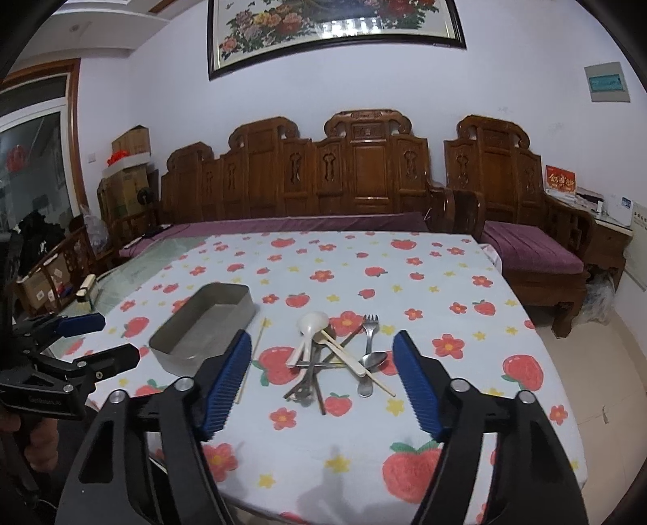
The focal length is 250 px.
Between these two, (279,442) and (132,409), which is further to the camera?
(279,442)

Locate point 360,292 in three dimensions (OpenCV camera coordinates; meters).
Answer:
(0.080, 0.043, 0.516)

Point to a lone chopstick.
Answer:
(252, 355)

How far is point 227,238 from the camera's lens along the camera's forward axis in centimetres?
93.8

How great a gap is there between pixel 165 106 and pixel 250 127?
3.357 feet

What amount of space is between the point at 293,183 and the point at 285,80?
0.741 m

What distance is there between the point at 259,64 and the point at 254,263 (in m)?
1.545

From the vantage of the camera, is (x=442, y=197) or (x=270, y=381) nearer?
(x=270, y=381)

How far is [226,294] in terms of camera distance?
0.497m

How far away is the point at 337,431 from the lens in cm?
25.4

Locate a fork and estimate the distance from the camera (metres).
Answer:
(369, 327), 0.399 metres

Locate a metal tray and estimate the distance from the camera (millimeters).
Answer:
[206,323], 457 millimeters

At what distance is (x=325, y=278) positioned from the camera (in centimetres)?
58.4

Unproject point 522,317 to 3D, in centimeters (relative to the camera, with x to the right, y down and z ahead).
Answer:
(39.5, 8.9, 36.7)

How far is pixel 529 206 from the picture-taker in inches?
43.02

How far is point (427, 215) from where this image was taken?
3.961 ft

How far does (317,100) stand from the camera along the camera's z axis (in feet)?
4.279

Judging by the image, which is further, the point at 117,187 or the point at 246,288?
the point at 117,187

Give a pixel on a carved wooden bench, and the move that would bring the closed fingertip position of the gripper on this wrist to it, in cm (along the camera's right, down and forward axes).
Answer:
(356,178), offset (20.3, -59.5, 126.7)

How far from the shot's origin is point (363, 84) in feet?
3.890

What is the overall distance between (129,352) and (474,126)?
66.93 inches

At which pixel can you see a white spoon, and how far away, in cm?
(309,327), 38.8 cm
